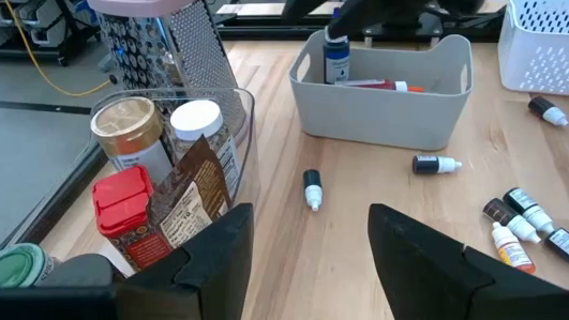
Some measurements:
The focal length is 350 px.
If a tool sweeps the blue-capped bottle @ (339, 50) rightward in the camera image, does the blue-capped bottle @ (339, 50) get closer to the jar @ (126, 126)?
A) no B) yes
A)
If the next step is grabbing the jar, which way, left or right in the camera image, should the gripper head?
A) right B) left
B)
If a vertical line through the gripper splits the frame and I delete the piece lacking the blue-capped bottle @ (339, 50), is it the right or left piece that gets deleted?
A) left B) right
A)
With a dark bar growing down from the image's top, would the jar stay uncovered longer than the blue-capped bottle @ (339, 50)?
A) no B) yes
B)
